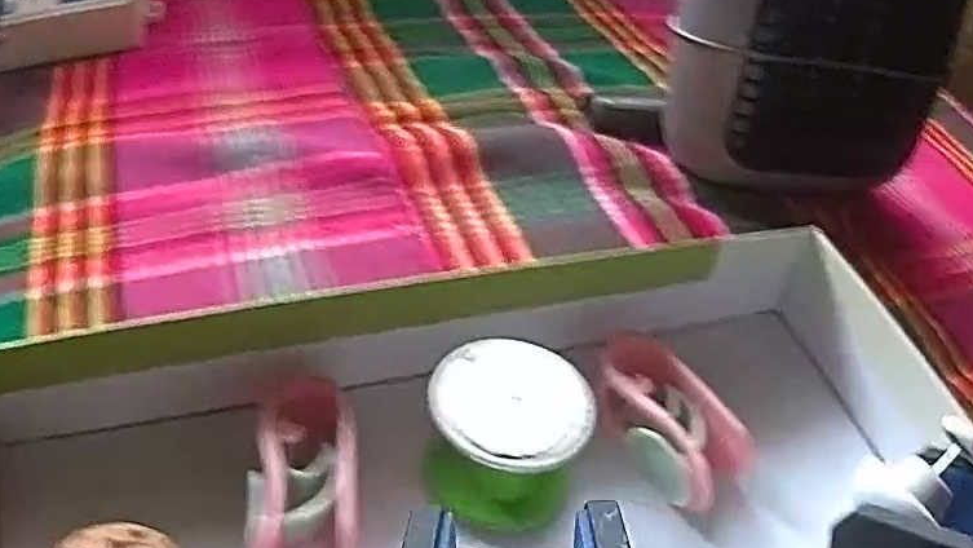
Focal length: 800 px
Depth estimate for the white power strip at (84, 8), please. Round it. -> The white power strip at (84, 8) is at a depth of 30 cm.
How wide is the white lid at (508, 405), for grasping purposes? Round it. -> The span of the white lid at (508, 405) from edge to edge is 4 cm.
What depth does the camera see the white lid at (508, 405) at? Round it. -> The white lid at (508, 405) sits 17 cm from the camera.
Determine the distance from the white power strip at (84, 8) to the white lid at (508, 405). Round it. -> The white lid at (508, 405) lies at a distance from the white power strip at (84, 8) of about 28 cm.
